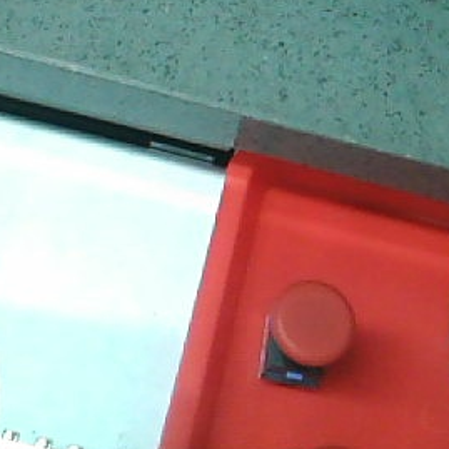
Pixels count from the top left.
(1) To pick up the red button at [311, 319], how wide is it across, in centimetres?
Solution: 3.6 cm
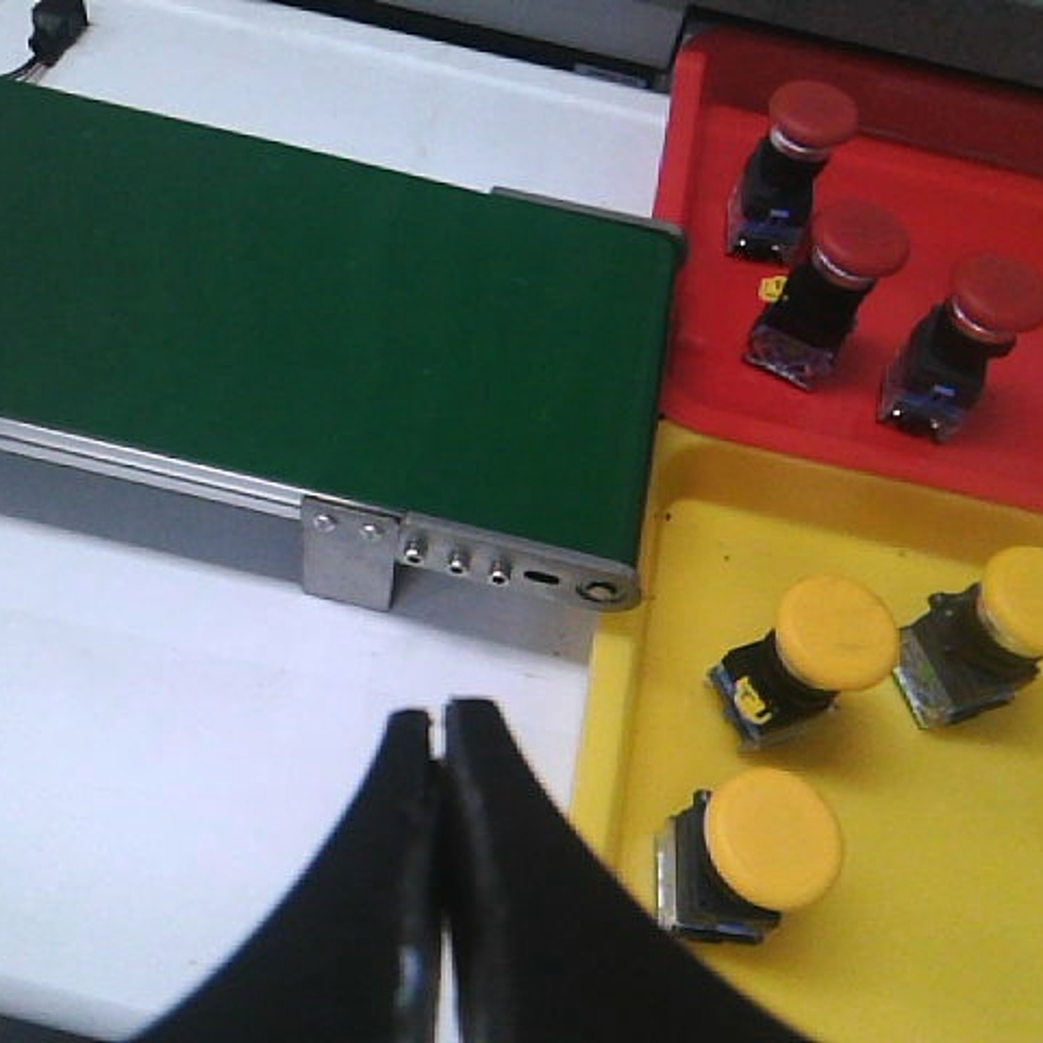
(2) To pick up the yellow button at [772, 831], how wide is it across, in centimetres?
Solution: 3.6 cm
